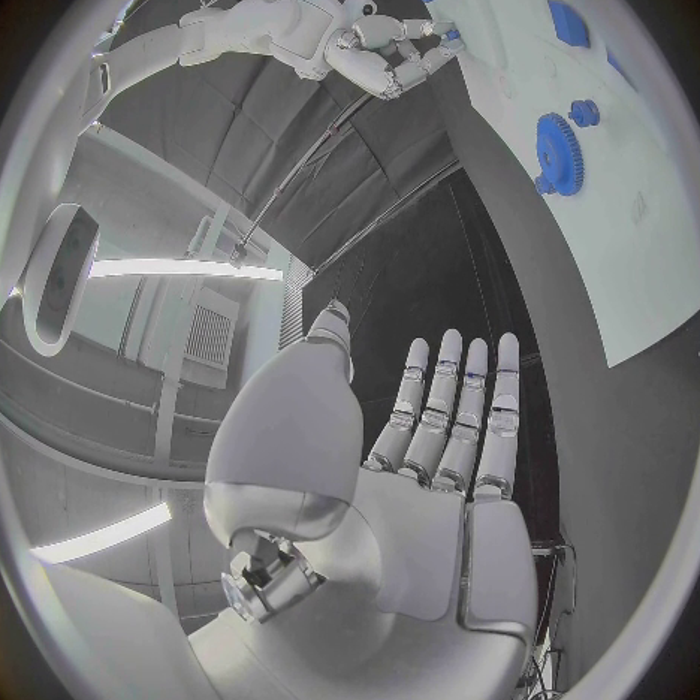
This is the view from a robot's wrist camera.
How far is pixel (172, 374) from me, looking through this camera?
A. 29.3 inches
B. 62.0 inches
B
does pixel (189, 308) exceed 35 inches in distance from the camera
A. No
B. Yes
B
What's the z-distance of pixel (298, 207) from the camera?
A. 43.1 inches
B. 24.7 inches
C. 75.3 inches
A
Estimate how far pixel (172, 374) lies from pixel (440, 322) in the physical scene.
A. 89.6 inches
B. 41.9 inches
A
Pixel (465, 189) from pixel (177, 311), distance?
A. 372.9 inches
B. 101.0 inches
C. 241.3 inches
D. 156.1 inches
B
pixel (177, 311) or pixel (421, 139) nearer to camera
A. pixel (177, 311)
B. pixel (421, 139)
B
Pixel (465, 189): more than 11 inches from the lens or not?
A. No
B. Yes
B
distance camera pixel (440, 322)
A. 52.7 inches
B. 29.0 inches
B
